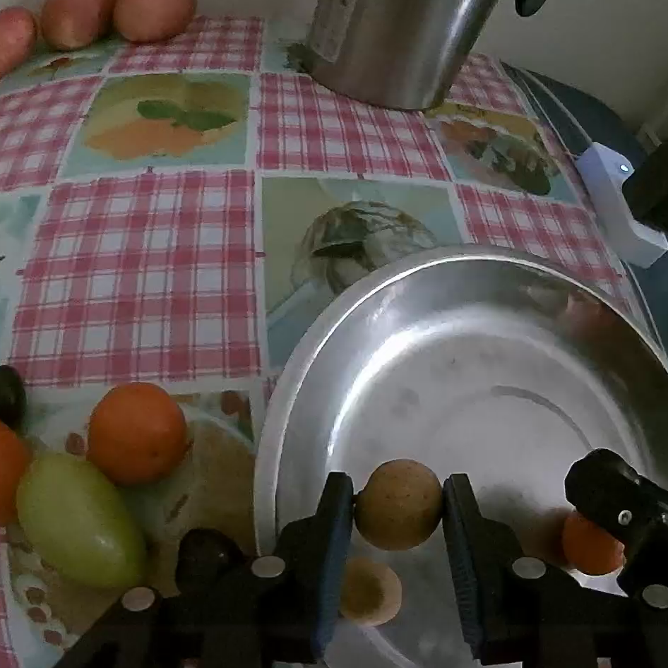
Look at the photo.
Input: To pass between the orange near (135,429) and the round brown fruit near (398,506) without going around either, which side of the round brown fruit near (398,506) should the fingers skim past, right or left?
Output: left
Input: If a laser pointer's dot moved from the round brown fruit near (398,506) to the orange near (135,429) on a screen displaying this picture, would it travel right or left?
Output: left
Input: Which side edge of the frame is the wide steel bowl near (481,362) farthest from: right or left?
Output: left
